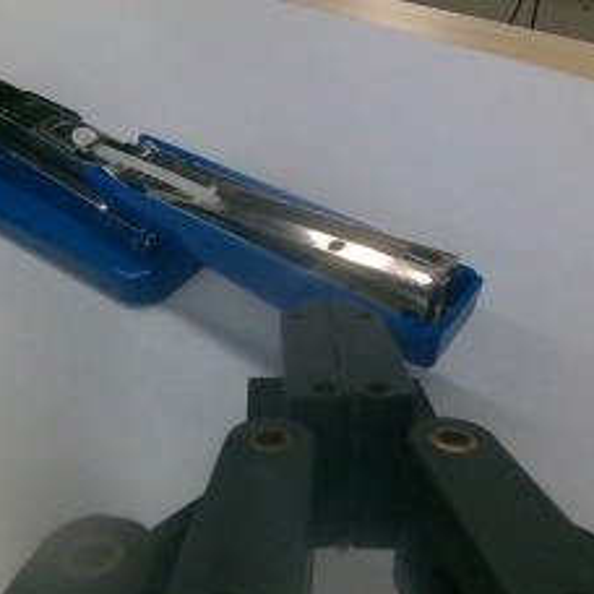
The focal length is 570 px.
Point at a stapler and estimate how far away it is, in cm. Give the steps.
Location: (131, 212)
Edge pixels: (146, 303), (207, 159)
Apparent size = sqrt((207 - 146)**2 + (303 - 159)**2) = 156 px
Real size ~ 4.5 cm
Depth = focal length * real size / apparent size = 570 * 4.5 / 156 = 16.4 cm
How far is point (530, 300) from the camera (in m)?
0.167
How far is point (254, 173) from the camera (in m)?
0.216
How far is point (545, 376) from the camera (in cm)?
14.9
